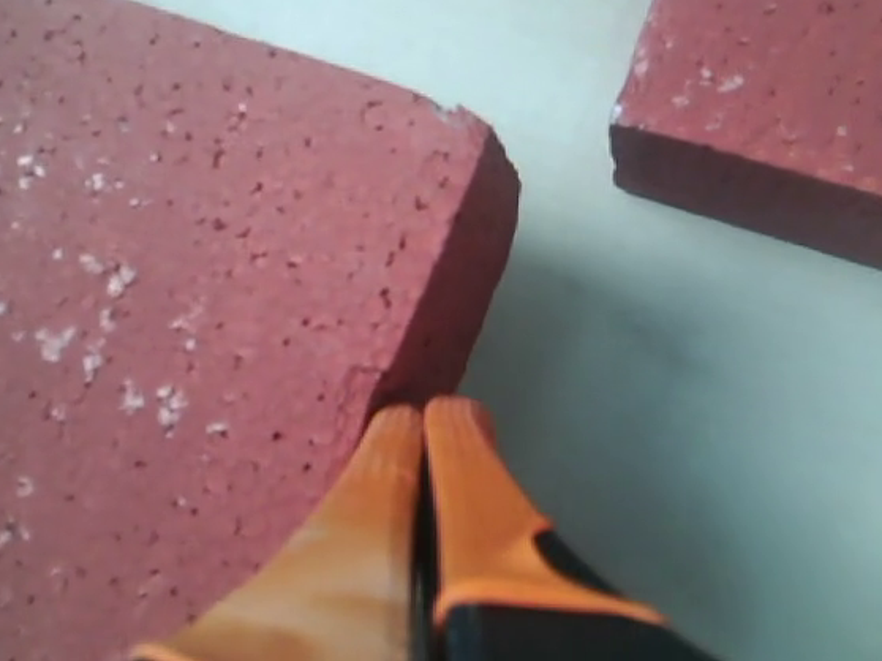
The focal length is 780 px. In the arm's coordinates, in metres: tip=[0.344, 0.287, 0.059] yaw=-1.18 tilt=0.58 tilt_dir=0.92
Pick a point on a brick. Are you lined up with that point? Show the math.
Brick: at (214, 244)
Where the gripper would land: (514, 425)
Offset right in the picture ≈ -0.035 m
Offset up in the picture ≈ 0.034 m
Picture right, in the arm's axes = (cos(yaw), sin(yaw)) = (cos(-1.18), sin(-1.18)) = (0.381, -0.925)
Picture up, in the arm's axes = (-sin(yaw), cos(yaw)) = (0.925, 0.381)
Move = offset right × picture right + offset up × picture up = -0.035 × (0.381, -0.925) + 0.034 × (0.925, 0.381) = (0.018, 0.045) m
Target = tip + move = (0.344, 0.287) + (0.018, 0.045) = (0.362, 0.332) m
Length of the move = √(0.018² + 0.045²) = 0.048 m
Lined up (within 0.02 m)? 0.048 ≥ 0.02, so no
